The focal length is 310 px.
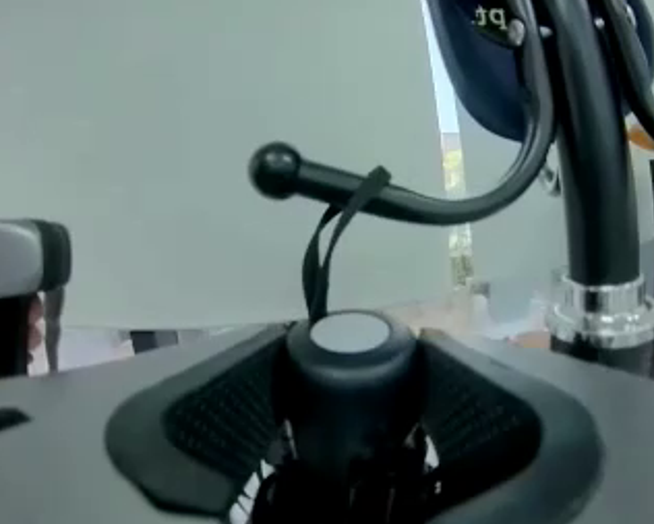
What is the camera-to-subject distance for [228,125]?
67.5 cm

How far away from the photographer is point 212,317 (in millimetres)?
769

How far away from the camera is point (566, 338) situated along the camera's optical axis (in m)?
0.124

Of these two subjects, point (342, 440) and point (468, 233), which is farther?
point (468, 233)

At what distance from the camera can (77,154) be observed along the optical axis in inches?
26.49

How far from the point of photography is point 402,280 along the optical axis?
0.768m

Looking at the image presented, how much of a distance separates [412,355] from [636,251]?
99 millimetres

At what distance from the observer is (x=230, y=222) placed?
0.722 meters

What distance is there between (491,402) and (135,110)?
0.872m

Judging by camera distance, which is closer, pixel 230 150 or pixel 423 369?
pixel 423 369

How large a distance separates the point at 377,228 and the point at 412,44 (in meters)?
0.483

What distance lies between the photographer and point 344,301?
0.771m

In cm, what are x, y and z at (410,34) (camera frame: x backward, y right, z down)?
(-63.4, 20.6, -56.9)

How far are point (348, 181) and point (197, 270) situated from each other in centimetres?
70.6

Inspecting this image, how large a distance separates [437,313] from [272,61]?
0.966m

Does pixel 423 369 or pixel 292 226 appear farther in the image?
pixel 292 226

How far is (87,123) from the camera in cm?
65.8

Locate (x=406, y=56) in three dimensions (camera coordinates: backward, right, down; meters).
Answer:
(-0.648, 0.193, -0.503)

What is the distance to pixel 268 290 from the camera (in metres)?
0.758

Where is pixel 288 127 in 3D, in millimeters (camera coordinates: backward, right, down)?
(-681, -95, -307)

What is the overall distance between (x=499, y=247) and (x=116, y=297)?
38.57 inches
